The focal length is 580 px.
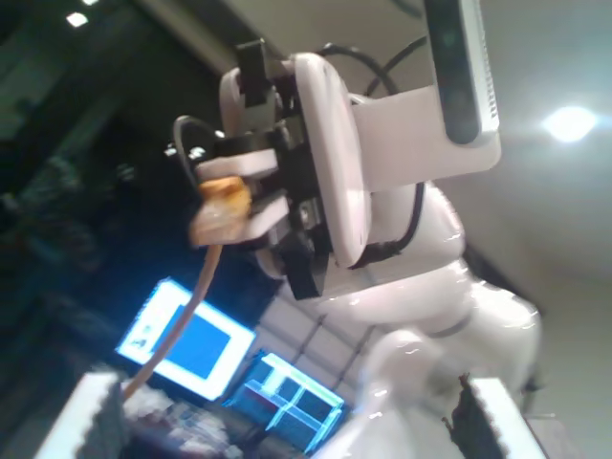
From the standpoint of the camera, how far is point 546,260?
3509mm

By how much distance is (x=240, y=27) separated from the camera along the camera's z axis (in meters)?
2.748

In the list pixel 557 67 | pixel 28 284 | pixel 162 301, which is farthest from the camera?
pixel 28 284

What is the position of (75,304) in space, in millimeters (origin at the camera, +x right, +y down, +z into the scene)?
(-1008, 306, 2552)

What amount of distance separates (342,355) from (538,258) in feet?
5.015

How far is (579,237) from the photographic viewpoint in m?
3.124

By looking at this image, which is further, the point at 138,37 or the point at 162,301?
the point at 138,37

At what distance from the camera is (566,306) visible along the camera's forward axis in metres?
3.501

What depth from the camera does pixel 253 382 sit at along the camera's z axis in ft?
6.970

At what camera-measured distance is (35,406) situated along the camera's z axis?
197.3 centimetres

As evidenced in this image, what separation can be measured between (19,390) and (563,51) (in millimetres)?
2269

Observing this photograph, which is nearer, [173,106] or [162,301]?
[162,301]

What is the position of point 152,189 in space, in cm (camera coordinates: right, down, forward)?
(-76.8, -21.9, 290.5)

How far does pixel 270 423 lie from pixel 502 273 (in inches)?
79.91

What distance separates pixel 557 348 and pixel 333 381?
147.5cm

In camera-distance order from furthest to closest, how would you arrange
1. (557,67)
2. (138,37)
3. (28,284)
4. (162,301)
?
(138,37)
(28,284)
(557,67)
(162,301)

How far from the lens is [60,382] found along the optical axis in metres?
2.160

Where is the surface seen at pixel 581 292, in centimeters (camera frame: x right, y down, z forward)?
(162.9, 34.5, 348.8)

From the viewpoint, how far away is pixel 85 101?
2.802 metres

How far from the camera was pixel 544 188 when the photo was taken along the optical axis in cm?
289.5

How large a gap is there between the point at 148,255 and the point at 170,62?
987 mm

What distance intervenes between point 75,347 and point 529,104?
2.109 metres

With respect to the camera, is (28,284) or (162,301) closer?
(162,301)
